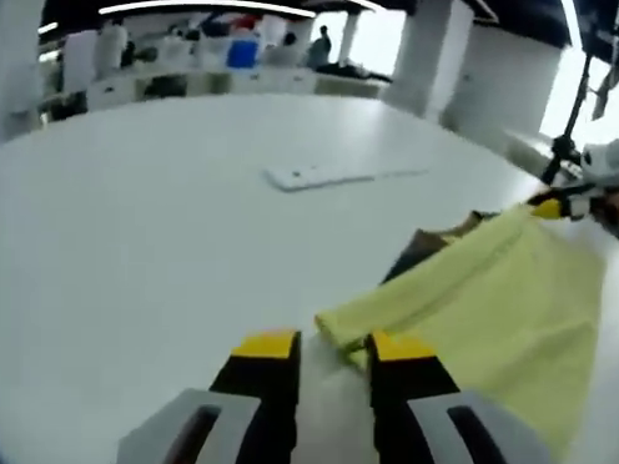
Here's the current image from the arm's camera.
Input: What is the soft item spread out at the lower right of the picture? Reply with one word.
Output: Cloth
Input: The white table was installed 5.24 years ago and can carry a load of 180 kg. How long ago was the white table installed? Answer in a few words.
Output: 5.24 years ago
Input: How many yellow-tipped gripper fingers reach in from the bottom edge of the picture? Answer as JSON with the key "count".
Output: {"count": 2}
Input: What's farther from the viewpoint: the thin flat white strip at (325, 174) or the white worktop at (109, 227)?
Output: The thin flat white strip.
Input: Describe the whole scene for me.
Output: A large white table fills most of the view, with a yellow piece of fabric on the right and a thin white object lying farther back. Gripper fingers reach in from the bottom edge, and another gripper at the right is by the fabric. Behind the table is a bright room with desks, people, windows and strip lights.
